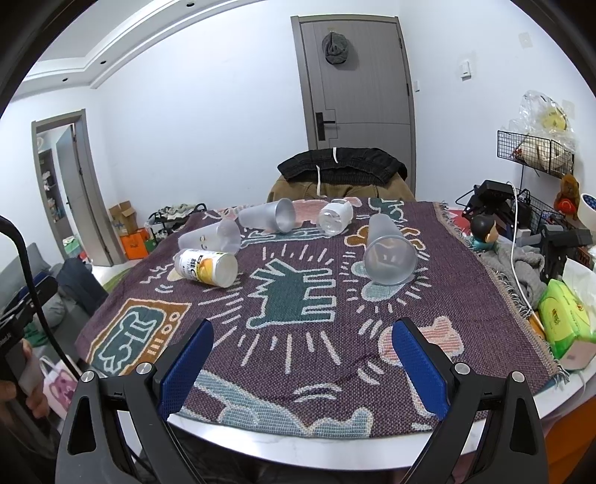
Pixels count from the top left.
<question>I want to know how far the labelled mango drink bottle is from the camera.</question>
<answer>Maybe 37.6 cm.</answer>
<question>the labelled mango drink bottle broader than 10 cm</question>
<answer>no</answer>
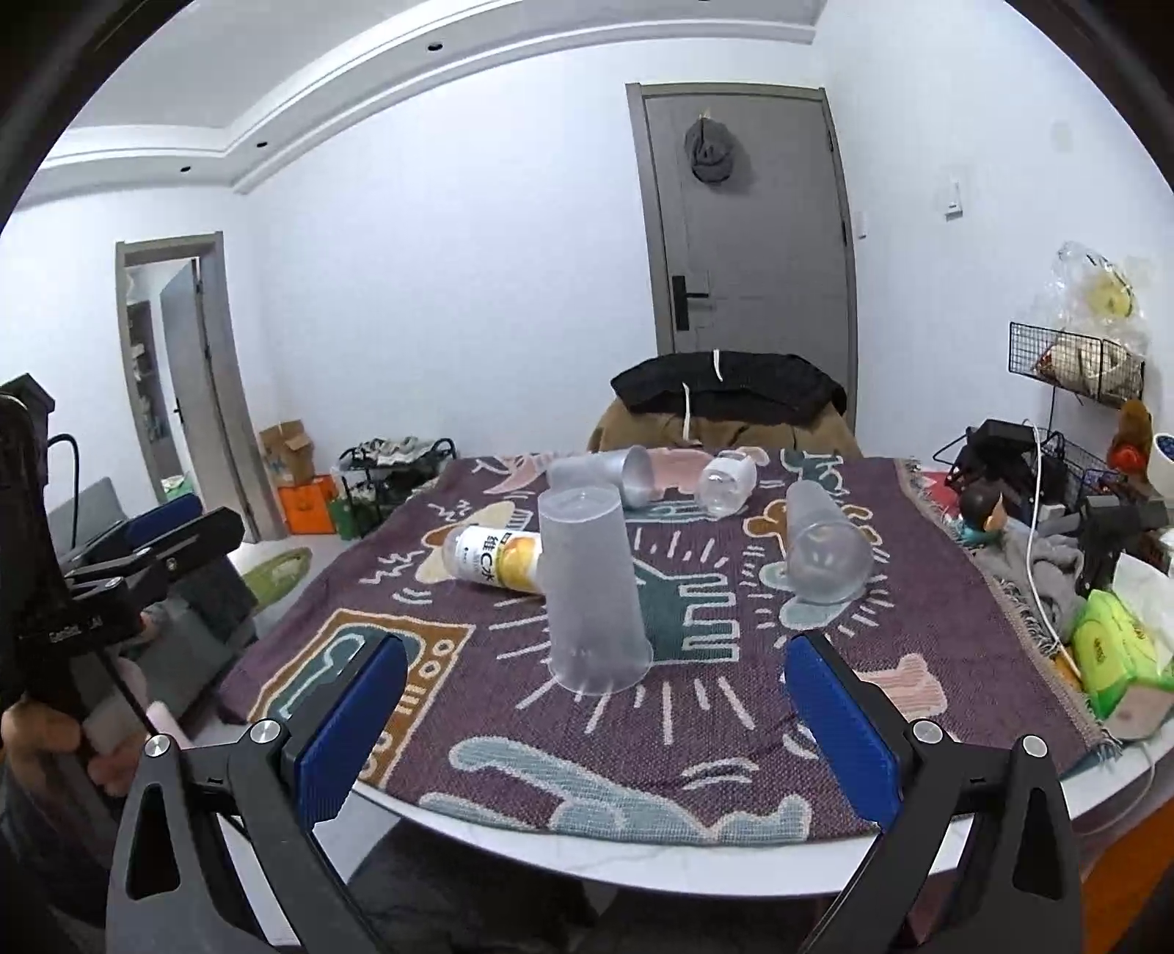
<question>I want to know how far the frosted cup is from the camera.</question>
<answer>Maybe 30.6 cm.</answer>
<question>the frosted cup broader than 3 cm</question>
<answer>yes</answer>
